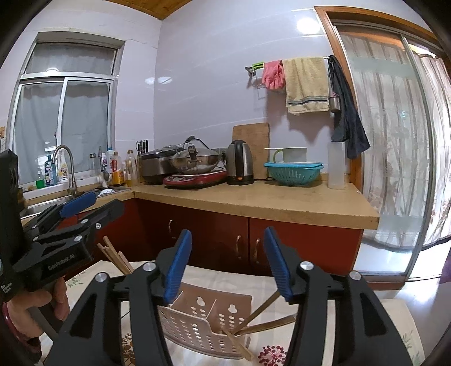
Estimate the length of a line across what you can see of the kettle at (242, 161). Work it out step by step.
True size ≈ 13.3 cm
Edges: (226, 163), (252, 161)
Size in pixels = √((252 - 226)² + (163 - 161)²) = 26 px
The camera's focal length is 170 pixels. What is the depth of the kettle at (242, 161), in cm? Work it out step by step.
Depth = focal length · true size / size in pixels = 170 · 13.3 / 26 = 87.0 cm
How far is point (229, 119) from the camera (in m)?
1.138
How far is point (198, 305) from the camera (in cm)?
25.9
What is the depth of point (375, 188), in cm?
87.1
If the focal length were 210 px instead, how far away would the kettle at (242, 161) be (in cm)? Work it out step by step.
Depth = focal length · true size / size in pixels = 210 · 13.3 / 26 = 107.4 cm
